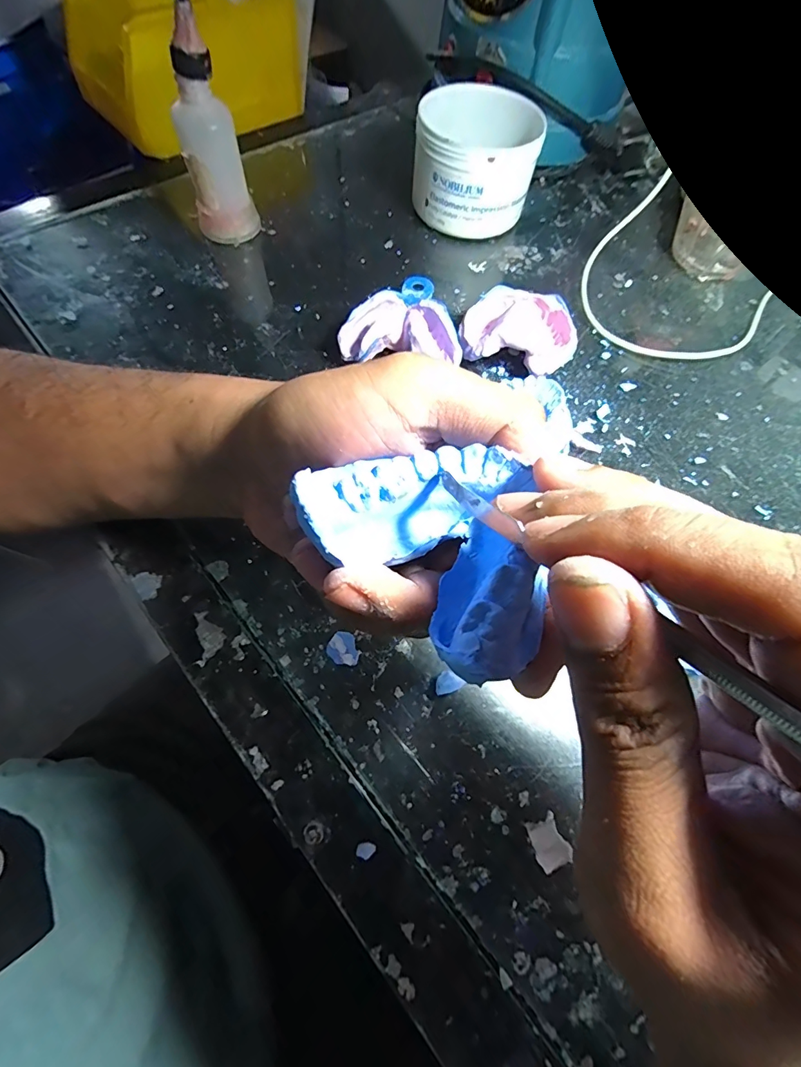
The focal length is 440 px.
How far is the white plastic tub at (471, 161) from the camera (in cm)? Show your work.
Edges: (479, 83), (479, 240)
Actual size ≈ 12.1 cm
Size in pixels = 240 - 83 = 157 px
Distance from the camera = focal length × actual size / size in pixels = 440 × 12.1 / 157 = 33.9 cm
